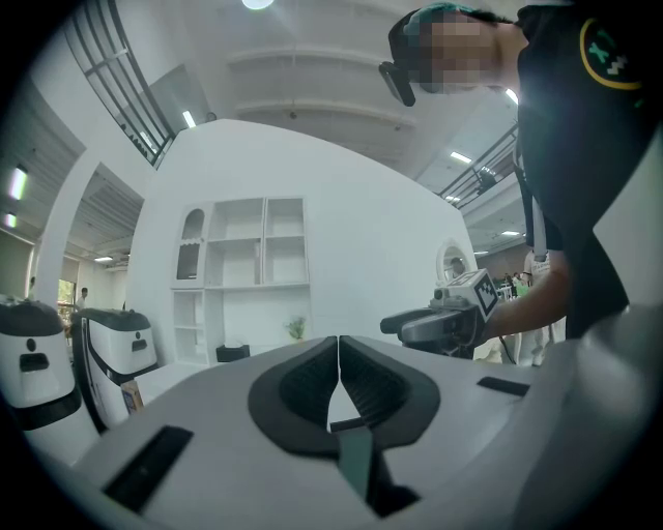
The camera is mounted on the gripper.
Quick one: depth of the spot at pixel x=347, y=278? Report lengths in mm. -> About 1275mm
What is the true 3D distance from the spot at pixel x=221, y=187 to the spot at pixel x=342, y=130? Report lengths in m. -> About 4.247m
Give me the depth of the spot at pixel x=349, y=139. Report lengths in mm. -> About 4029mm
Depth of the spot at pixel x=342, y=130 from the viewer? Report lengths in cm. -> About 379.1cm
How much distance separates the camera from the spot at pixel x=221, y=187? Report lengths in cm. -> About 126.8cm
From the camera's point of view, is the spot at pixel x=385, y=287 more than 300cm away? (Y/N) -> N
